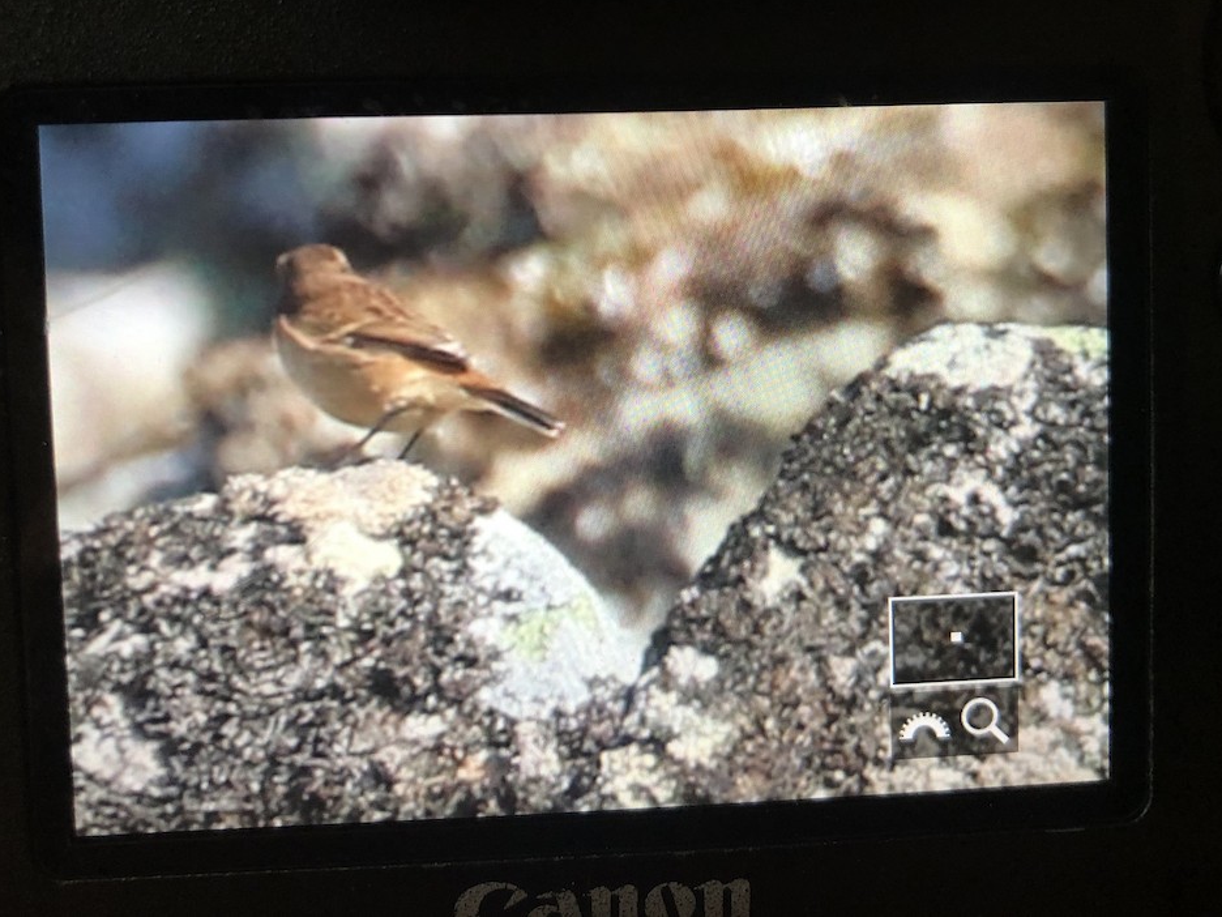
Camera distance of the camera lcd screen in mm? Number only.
135
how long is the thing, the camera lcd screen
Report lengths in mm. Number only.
65
